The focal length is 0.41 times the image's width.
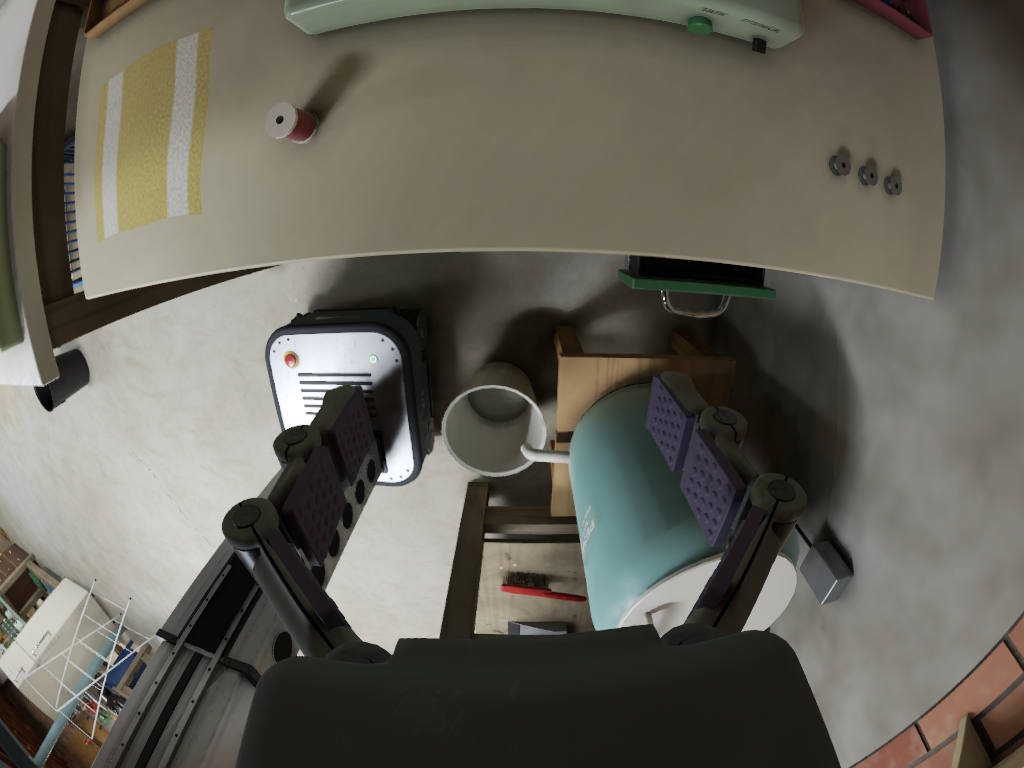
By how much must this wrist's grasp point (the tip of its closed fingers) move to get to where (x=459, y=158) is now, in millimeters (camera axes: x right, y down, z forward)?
(-43, -197, 170)

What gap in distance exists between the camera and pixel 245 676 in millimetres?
394

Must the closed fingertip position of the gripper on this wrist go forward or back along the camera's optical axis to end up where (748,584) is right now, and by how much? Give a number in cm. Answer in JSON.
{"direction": "back", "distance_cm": 7.2}

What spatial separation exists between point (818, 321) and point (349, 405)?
33.37 inches

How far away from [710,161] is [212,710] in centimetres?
84.5

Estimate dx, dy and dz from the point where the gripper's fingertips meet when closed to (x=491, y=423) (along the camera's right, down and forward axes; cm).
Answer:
(-6.2, 11.2, 113.0)

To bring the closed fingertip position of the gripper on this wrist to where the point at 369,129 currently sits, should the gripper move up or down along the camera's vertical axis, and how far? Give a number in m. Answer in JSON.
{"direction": "up", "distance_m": 0.230}

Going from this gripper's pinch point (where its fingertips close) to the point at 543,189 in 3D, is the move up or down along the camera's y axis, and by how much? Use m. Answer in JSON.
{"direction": "up", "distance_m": 0.171}

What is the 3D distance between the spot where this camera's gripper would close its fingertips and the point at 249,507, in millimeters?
87

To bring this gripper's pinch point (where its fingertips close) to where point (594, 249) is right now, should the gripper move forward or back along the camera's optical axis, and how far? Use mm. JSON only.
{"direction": "forward", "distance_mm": 198}

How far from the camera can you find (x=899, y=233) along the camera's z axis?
0.30 metres

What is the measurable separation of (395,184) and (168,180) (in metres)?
0.28

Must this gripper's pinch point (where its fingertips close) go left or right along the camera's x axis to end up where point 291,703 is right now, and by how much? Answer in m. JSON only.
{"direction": "left", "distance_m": 0.026}

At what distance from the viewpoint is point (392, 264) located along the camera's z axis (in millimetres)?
1102

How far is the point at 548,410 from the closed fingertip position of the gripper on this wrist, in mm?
1133

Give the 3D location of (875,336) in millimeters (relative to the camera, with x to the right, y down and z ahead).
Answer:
(595, -78, 494)

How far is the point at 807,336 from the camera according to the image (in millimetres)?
692

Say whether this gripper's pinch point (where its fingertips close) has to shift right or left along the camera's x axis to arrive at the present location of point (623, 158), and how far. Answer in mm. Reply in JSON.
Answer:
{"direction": "right", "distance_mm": 95}

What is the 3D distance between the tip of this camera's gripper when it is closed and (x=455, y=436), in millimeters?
975

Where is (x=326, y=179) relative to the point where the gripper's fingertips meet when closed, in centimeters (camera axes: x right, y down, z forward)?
(-16.5, -19.2, 17.6)
